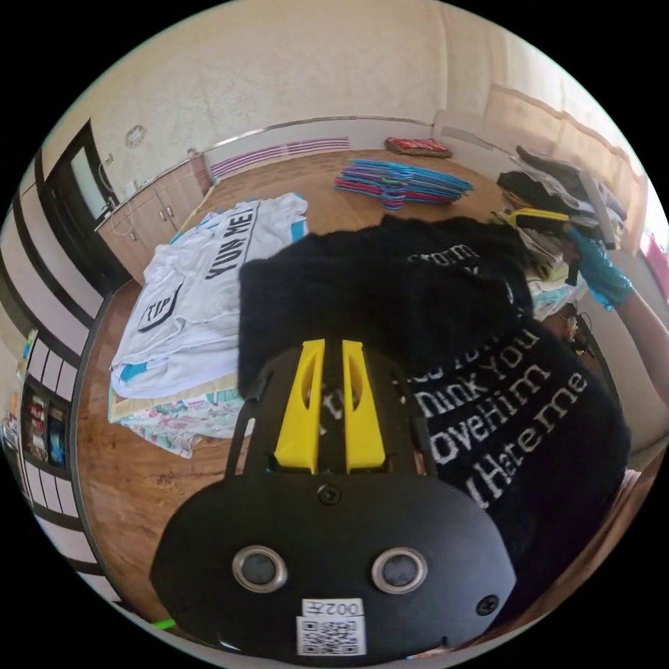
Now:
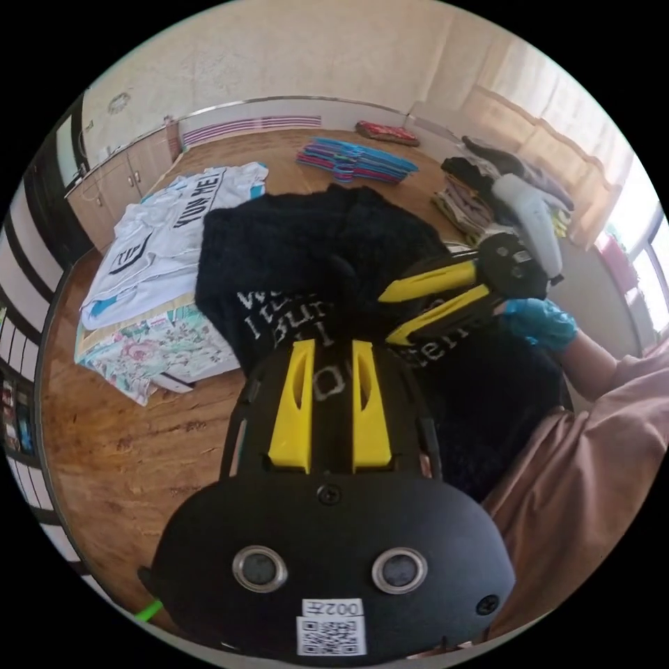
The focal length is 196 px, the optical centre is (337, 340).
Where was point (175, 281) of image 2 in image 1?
[213, 357]
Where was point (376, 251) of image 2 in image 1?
[468, 319]
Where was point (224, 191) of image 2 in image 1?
[261, 230]
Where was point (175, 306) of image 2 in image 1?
[216, 388]
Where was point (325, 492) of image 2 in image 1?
on the gripper
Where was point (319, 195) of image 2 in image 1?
[374, 231]
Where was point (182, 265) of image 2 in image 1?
[219, 336]
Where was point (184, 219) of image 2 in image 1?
[217, 267]
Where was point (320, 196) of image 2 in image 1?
[375, 232]
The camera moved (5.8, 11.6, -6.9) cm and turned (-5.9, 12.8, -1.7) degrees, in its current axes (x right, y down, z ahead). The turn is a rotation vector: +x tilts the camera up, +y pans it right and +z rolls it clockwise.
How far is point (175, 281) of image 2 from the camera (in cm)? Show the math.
Same point in image 1: (213, 357)
Lens distortion: too large to triangulate
Depth by eye: about 31.1 cm
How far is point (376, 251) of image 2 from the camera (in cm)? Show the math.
Same point in image 1: (468, 319)
Lens distortion: too large to triangulate
Depth by eye: about 35.3 cm
